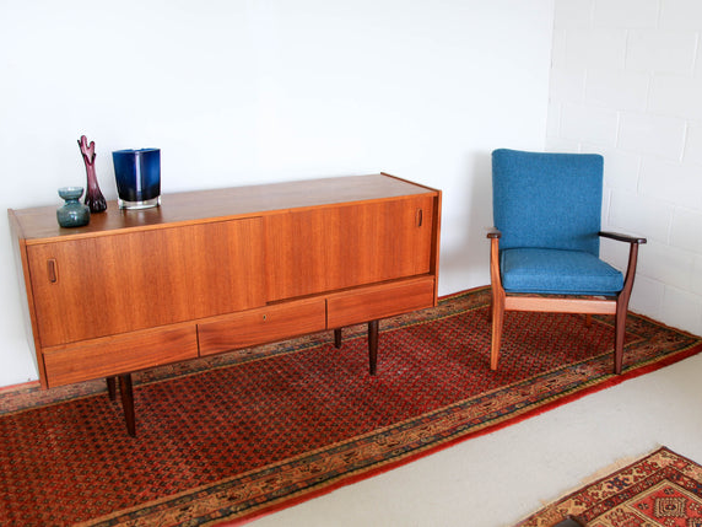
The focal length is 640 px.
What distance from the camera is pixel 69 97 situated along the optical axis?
2.45 meters

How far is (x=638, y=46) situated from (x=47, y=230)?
9.44 ft

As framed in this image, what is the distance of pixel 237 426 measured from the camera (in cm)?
244

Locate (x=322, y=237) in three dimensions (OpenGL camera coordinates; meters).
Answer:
(-0.11, 0.10, -2.48)

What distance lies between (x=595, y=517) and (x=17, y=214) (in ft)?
7.23

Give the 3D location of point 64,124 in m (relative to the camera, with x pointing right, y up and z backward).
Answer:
(-1.10, 0.53, -2.46)

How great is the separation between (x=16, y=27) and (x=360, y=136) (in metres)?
1.52

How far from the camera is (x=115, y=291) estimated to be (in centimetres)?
213

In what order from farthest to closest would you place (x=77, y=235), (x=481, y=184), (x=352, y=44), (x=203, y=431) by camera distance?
1. (x=481, y=184)
2. (x=352, y=44)
3. (x=203, y=431)
4. (x=77, y=235)

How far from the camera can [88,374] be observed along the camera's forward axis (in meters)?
2.15

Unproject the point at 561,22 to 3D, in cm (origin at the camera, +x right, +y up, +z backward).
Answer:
(118, 135, -361)

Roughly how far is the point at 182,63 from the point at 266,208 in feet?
2.47

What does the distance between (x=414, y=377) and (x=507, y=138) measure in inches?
63.1

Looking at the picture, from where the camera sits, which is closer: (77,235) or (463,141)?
(77,235)

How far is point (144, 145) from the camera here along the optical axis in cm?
264

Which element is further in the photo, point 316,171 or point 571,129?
point 571,129

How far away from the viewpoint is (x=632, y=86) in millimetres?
3314

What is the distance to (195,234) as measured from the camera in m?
2.22

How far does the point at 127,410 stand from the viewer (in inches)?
91.4

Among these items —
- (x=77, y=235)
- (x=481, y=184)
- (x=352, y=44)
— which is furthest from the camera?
(x=481, y=184)

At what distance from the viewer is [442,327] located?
3291 millimetres

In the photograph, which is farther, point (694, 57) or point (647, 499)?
point (694, 57)

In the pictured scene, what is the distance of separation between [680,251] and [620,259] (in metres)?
0.35
